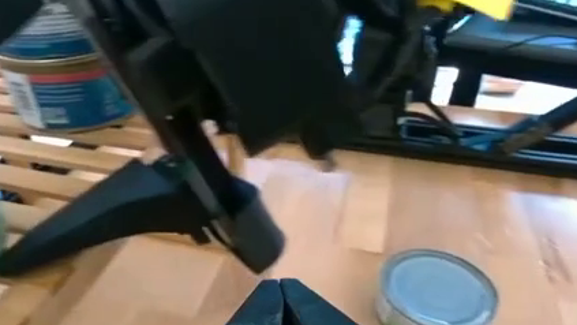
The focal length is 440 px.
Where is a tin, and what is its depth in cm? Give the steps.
Location: (439, 295)
Edge pixels: (379, 294), (495, 313)
Apparent span = sqrt((495 - 379)^2 + (313 - 294)^2) = 118 px
Real span ≈ 8.0 cm
Distance = focal length * real span / apparent span = 440 * 8.0 / 118 = 29.8 cm
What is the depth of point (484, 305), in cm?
31.6
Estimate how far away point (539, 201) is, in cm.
46.2
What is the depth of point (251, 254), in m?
0.176
